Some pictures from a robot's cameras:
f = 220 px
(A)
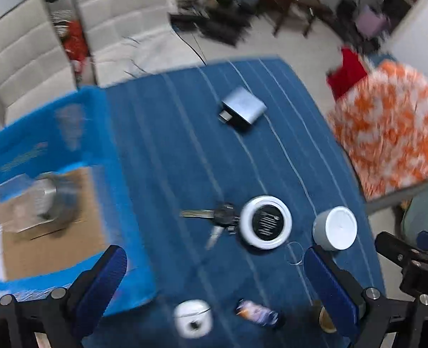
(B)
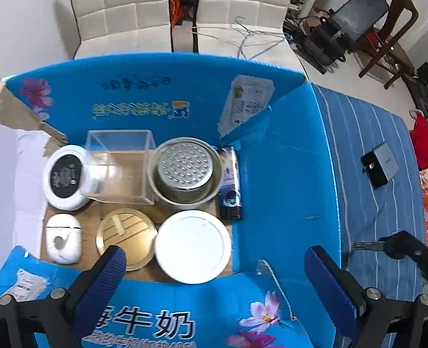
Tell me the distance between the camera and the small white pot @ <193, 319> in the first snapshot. 24 cm.
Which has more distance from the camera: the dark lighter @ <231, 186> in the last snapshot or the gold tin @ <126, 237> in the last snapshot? The dark lighter.
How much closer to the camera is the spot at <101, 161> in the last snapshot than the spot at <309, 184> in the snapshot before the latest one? 9 cm.
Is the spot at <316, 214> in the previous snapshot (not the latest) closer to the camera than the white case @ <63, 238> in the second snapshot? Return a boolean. False
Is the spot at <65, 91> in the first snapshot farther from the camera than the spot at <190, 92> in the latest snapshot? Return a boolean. True
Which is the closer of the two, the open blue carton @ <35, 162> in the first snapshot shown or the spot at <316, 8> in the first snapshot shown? The open blue carton @ <35, 162> in the first snapshot shown.
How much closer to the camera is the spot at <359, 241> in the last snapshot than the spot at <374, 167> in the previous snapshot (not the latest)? 35 cm.
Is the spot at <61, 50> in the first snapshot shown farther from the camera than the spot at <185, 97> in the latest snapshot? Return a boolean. True
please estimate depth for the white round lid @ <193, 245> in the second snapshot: 19 cm.
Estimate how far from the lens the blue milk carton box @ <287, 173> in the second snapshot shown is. 19 cm.
